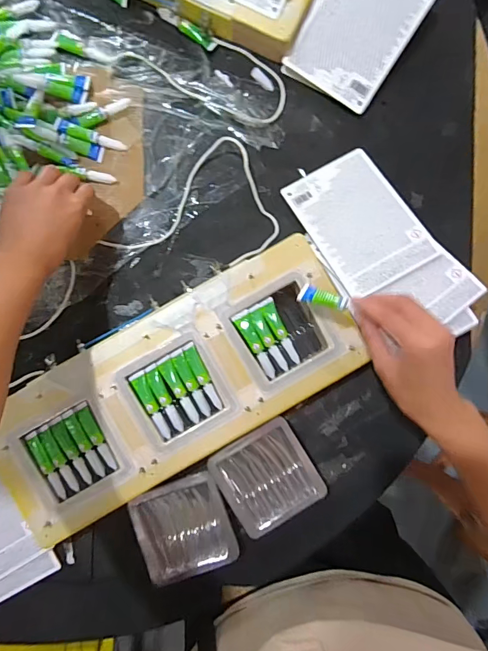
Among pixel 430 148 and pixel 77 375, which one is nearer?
pixel 77 375

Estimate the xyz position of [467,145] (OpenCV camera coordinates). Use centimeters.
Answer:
(28.1, -22.6, 51.7)

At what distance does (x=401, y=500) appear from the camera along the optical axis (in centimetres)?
129.8

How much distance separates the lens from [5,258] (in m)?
0.367

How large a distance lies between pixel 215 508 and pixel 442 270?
37.5 cm

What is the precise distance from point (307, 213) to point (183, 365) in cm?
23.6

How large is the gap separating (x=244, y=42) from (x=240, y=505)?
0.550 metres

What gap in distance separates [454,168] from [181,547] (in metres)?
0.570

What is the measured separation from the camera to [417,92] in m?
0.519

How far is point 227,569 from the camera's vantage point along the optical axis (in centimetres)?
46.3

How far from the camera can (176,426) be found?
1.471 ft

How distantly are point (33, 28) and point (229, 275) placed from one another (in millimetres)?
390

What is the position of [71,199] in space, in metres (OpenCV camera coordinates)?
(-0.171, -0.124, 0.401)

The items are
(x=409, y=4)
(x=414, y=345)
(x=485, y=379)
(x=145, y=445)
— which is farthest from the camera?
(x=485, y=379)

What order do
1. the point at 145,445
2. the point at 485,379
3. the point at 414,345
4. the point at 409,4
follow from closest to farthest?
the point at 414,345 → the point at 145,445 → the point at 409,4 → the point at 485,379

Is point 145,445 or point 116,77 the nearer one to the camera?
point 145,445

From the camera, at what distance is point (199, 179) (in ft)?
1.649

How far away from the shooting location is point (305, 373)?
0.458 m

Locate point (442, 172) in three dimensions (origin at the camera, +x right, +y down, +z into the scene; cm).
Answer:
(25.0, -19.2, 51.6)

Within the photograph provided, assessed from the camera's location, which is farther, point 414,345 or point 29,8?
point 29,8

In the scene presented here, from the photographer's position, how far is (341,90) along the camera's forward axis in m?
0.503

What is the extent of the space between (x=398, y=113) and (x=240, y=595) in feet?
2.060

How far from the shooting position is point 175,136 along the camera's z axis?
50.6cm
